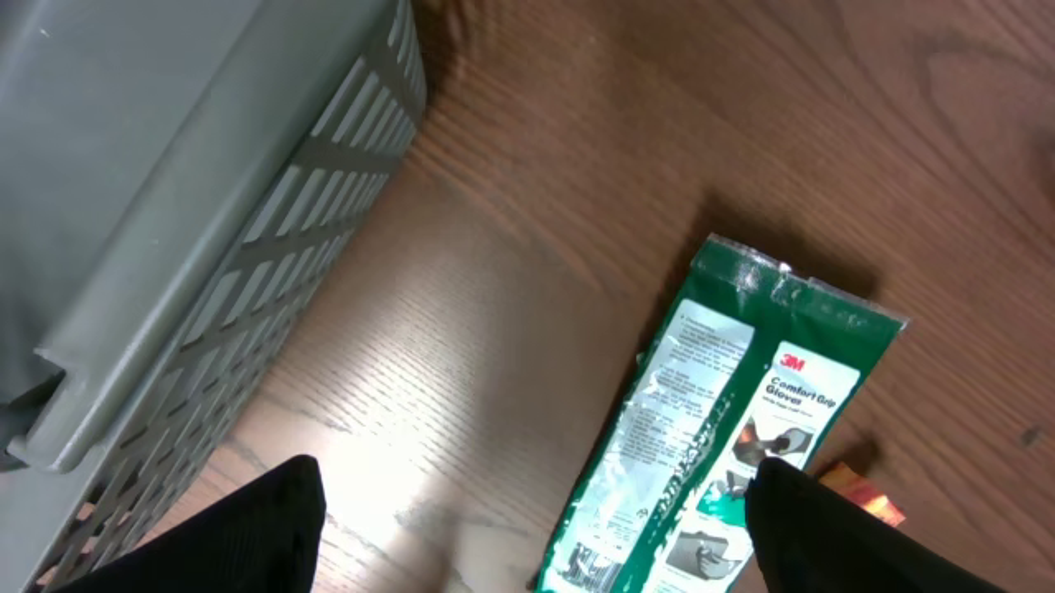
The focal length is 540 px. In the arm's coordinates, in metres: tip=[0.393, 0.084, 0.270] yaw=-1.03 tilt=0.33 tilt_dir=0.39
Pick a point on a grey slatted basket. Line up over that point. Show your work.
Grey slatted basket: pixel (137, 419)
Where the gripper would land: (511, 292)
Gap right in the picture: about -0.122 m
Gap up in the picture: about -0.017 m
Picture right, in the arm's axes = (cos(yaw), sin(yaw)) = (cos(-1.03), sin(-1.03)) = (0.515, -0.857)
Picture up, in the arm's axes = (-sin(yaw), cos(yaw)) = (0.857, 0.515)
Move = gap right * picture right + gap up * picture up = -0.122 * (0.515, -0.857) + (-0.017) * (0.857, 0.515) = (-0.077, 0.096) m
Target = tip + move = (0.393, 0.084) + (-0.077, 0.096) = (0.316, 0.180) m
Length of the move = sqrt((-0.077)^2 + 0.096^2) = 0.123 m
Lined up before moving (within 0.02 m)? 0.123 >= 0.02, so no
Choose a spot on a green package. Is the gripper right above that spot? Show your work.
Green package: pixel (767, 348)
Where the gripper would land: (511, 292)
Gap right in the picture: about 0.164 m
Gap up in the picture: about -0.031 m
Picture right, in the arm's axes = (cos(yaw), sin(yaw)) = (cos(-1.03), sin(-1.03)) = (0.515, -0.857)
Picture up, in the arm's axes = (-sin(yaw), cos(yaw)) = (0.857, 0.515)
Move = gap right * picture right + gap up * picture up = 0.164 * (0.515, -0.857) + (-0.031) * (0.857, 0.515) = (0.058, -0.157) m
Target = tip + move = (0.393, 0.084) + (0.058, -0.157) = (0.451, -0.073) m
Length of the move = sqrt(0.058^2 + (-0.157)^2) = 0.167 m
Lined up (within 0.02 m)? 0.167 >= 0.02, so no
